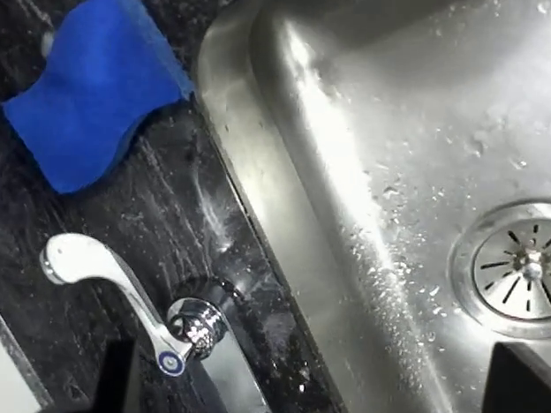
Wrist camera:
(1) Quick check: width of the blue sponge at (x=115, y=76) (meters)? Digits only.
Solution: 0.068
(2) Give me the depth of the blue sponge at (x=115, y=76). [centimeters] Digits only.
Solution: 36.4
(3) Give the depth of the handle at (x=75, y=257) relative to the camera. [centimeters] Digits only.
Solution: 34.6
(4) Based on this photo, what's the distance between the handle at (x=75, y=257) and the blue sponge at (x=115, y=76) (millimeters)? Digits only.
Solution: 106
